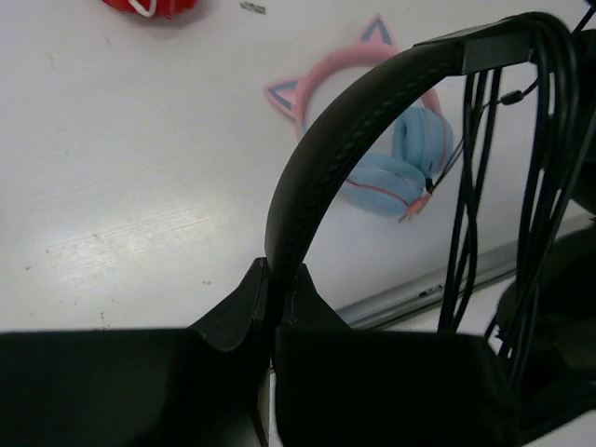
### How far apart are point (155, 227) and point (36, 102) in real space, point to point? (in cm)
18.7

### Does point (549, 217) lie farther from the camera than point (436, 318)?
nope

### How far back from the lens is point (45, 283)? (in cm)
39.2

